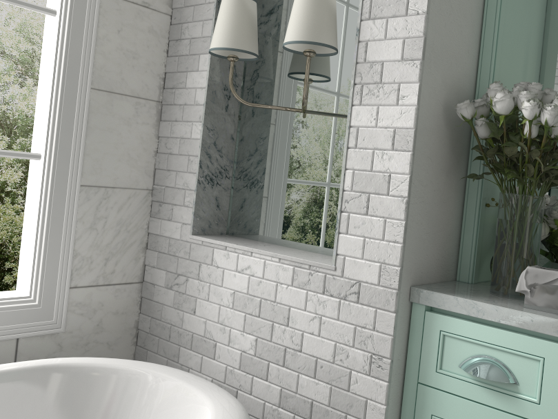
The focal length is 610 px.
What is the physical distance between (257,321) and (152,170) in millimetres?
820

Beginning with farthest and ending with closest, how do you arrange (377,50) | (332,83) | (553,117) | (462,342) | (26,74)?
(26,74) → (332,83) → (377,50) → (462,342) → (553,117)

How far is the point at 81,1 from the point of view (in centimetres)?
223

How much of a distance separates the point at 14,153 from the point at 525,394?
5.87ft

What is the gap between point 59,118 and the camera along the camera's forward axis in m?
2.23

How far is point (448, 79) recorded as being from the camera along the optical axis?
186cm

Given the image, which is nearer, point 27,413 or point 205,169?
point 27,413

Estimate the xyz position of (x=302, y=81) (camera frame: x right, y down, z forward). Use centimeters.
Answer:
(9, -48, 227)

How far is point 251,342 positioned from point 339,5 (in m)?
1.23

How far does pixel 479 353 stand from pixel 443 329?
117 millimetres

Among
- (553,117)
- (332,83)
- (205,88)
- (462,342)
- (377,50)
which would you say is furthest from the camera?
(205,88)

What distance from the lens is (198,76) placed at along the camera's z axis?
2.39m

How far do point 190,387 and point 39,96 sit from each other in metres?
1.18

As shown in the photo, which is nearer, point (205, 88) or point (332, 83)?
point (332, 83)

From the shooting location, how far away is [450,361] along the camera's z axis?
1.74m

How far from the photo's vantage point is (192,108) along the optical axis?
2.41m

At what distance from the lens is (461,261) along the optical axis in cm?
201

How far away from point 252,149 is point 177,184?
329mm

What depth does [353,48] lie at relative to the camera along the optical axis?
212cm

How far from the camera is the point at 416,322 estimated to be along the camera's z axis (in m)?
1.81

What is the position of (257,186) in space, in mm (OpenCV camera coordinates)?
(-84, -90, 2413)

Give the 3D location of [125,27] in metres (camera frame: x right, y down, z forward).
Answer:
(-0.60, -0.71, 2.38)

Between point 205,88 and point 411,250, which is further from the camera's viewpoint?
point 205,88
